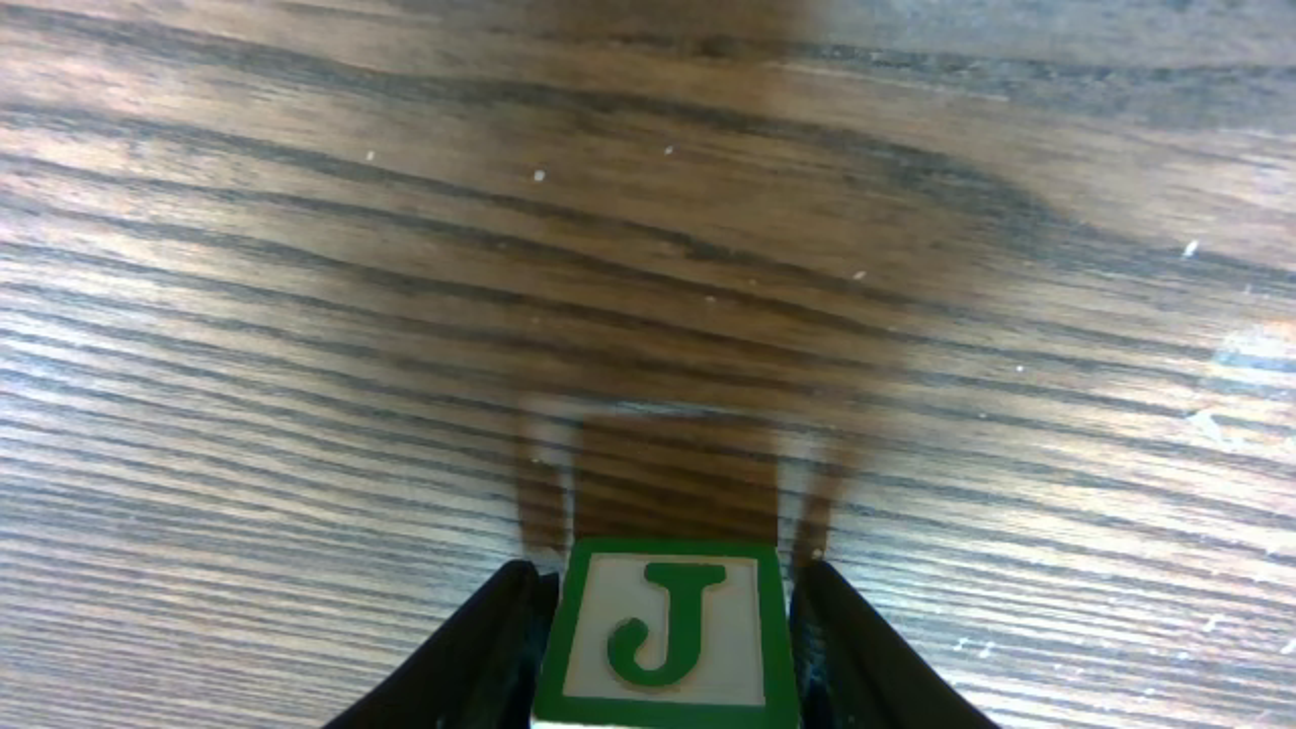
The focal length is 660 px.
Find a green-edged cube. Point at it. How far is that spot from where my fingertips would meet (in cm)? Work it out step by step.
Where the fingertips would meet: at (643, 598), depth ≈ 9.5 cm
Green-edged cube: at (669, 657), depth ≈ 7.9 cm
Ahead = object depth − fingertip depth = 7.9 − 9.5 = -1.6 cm
Right of the fingertips ≈ 0.3 cm
Down from the fingertips ≈ 0.1 cm
Distance = √(ahead² + right² + down²) = √((-1.6)² + 0.3² + 0.1²) = 1.6 cm
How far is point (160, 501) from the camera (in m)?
0.101
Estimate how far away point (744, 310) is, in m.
0.078
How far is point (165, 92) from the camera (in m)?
0.072
